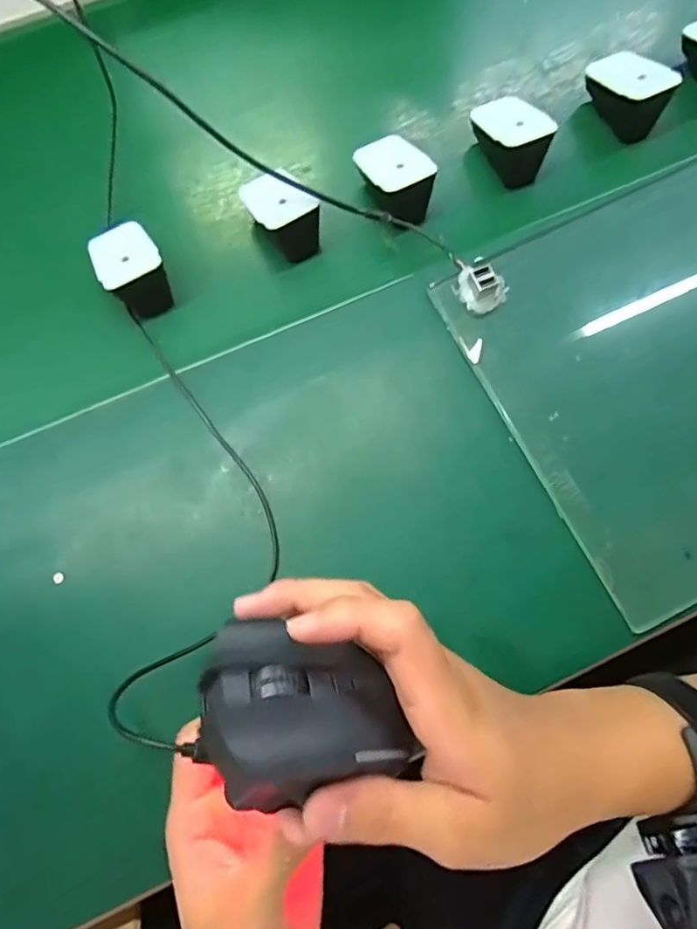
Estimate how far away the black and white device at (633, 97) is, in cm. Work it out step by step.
Endpoints: (668, 66), (619, 140)
Physical size: about 7.2 cm
Size in pixels = sqrt((668 - 619)^2 + (140 - 66)^2) = 89 px
Focal length: about 550 px
Distance = focal length * physical size / size in pixels = 550 * 7.2 / 89 = 44.5 cm
